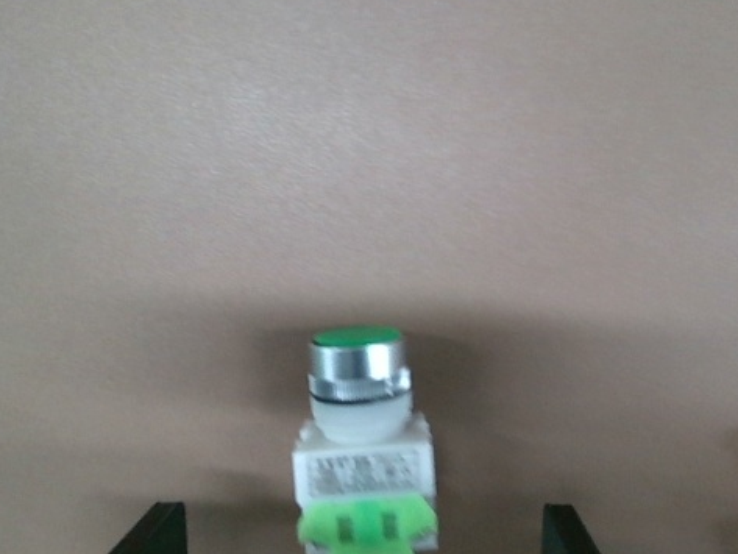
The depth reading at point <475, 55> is 175 millimetres.
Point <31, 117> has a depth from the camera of 179 millimetres.
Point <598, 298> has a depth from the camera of 180 millimetres.
